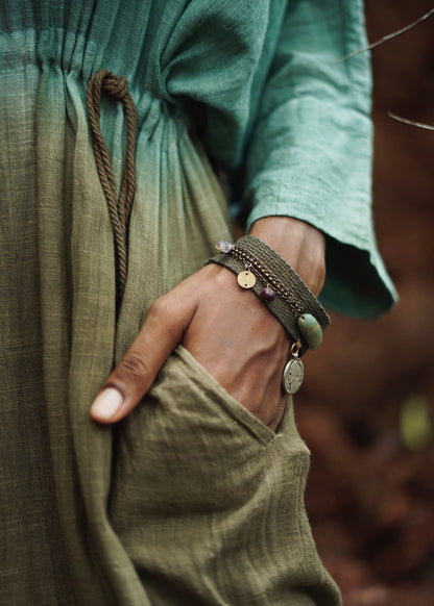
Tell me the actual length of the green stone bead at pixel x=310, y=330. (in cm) about 2.5 cm
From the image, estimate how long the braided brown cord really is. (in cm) about 15.2 cm
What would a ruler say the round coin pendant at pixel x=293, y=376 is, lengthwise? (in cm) about 2.5 cm
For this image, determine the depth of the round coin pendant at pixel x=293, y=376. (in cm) about 62.6 cm
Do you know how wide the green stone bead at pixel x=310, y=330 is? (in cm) about 1.3 cm
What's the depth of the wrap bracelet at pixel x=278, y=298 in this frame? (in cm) about 61.1 cm
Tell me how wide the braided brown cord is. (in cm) about 2.5 cm
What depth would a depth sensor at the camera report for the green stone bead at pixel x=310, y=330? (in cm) about 62.1 cm
